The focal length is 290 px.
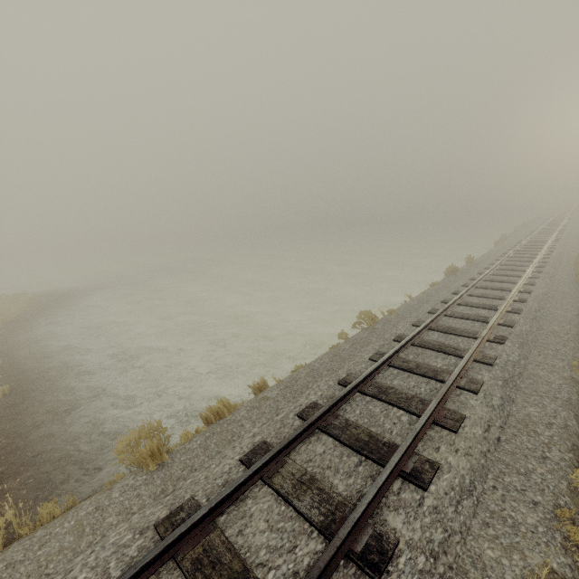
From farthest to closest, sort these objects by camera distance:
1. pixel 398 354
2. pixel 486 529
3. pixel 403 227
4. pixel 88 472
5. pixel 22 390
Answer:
pixel 403 227, pixel 22 390, pixel 398 354, pixel 88 472, pixel 486 529

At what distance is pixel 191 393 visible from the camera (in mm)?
8453

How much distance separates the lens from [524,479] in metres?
4.29

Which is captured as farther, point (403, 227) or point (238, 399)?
point (403, 227)

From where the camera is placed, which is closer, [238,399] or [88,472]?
[88,472]

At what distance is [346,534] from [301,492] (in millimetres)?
892

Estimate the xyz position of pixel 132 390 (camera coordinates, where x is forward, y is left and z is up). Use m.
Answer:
(8.73, 4.73, -3.04)

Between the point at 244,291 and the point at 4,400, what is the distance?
13.0 meters

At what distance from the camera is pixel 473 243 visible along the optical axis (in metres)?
33.4

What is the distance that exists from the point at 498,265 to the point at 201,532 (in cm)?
1882

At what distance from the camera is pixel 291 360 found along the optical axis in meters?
10.1

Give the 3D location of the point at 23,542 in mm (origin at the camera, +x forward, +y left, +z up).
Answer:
(4113, 3786, -3593)

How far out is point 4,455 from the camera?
6.40 meters

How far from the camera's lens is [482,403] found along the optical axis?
5742 millimetres

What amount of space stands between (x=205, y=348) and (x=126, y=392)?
10.7ft

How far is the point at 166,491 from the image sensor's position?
4.57 meters

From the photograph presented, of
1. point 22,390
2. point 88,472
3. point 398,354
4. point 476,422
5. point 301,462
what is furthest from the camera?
point 22,390

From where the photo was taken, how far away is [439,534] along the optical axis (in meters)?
3.59

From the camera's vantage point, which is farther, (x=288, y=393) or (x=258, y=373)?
(x=258, y=373)

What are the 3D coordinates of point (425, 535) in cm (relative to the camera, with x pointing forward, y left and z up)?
(357, -168, -303)
